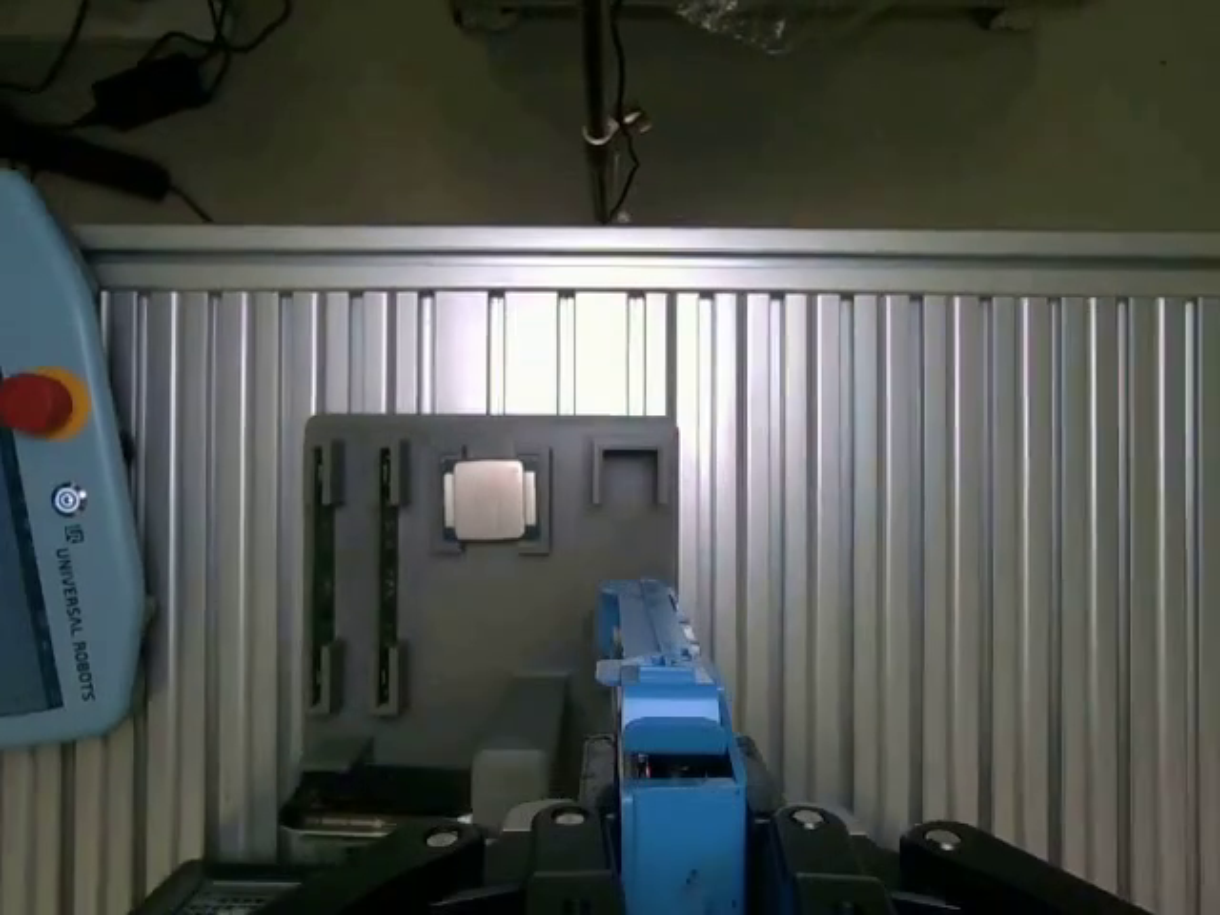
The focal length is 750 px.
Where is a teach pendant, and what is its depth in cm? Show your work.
Pixel: (58, 553)
Edges: (73, 244), (73, 738)
Apparent size = 738 − 244 = 494 px
Real size ≈ 25.6 cm
Depth = focal length × real size / apparent size = 750 × 25.6 / 494 = 38.9 cm
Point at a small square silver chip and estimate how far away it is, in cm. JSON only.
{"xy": [490, 500], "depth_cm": 39.6}
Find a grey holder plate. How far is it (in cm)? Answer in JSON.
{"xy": [487, 610], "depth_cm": 40.9}
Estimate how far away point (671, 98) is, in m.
1.239
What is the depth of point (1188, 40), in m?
1.273
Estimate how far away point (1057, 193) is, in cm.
124.9
